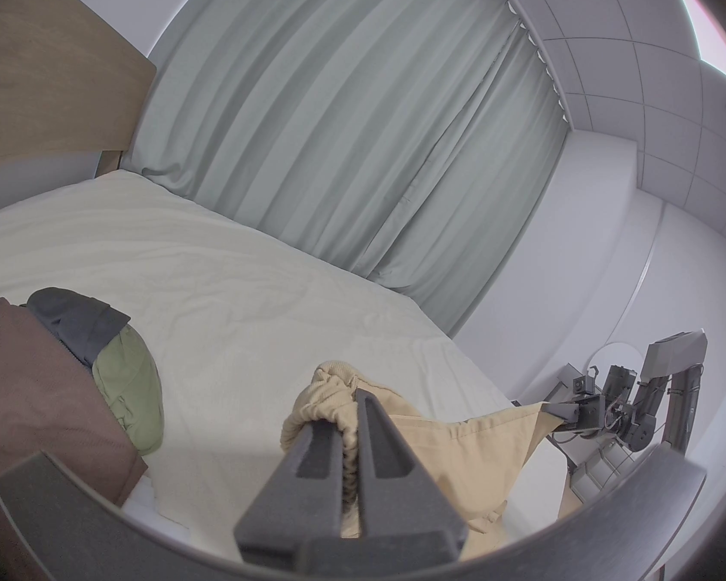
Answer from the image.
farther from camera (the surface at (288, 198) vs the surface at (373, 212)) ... the surface at (373, 212)
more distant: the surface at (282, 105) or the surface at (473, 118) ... the surface at (473, 118)
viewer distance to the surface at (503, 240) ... 182 cm
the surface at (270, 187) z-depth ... 96 cm
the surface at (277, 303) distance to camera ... 57 cm
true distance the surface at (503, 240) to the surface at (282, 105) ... 198 cm
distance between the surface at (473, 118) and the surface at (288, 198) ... 127 cm
